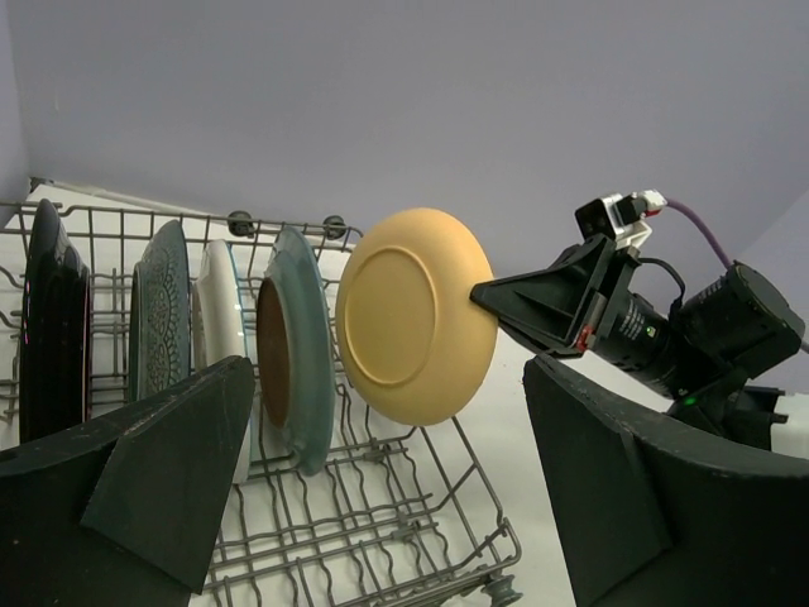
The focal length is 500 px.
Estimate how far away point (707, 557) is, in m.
0.063
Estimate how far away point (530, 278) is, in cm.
38.0
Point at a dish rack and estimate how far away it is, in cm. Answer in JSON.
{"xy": [400, 525], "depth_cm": 46.9}
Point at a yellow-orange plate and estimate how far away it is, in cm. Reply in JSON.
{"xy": [413, 340], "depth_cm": 39.7}
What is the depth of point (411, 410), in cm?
40.7
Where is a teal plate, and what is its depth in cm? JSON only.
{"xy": [296, 363], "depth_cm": 36.9}
